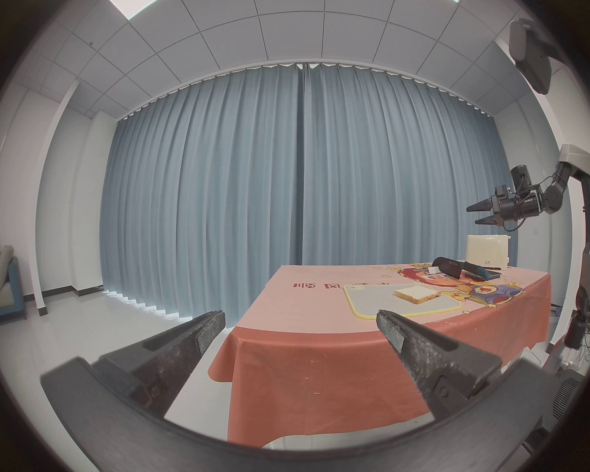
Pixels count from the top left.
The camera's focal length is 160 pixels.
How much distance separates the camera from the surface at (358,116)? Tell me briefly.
Maybe 1.27 metres.
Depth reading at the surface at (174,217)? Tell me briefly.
Looks like 1.35 metres.
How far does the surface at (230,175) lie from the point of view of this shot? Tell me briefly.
Approximately 1.31 metres.
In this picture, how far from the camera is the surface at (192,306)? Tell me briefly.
About 1.34 metres from the camera.
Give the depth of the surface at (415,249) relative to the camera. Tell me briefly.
1.21 metres, roughly.
